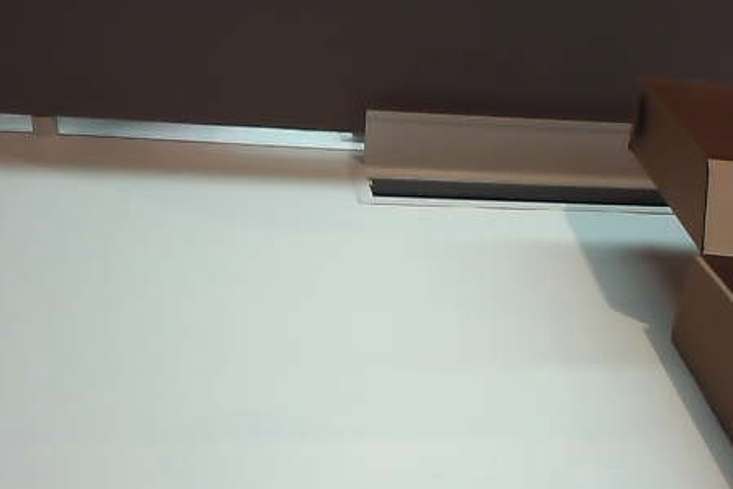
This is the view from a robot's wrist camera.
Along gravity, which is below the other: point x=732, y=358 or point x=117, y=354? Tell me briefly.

It's point x=117, y=354.

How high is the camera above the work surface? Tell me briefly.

It's 9.6 inches up.

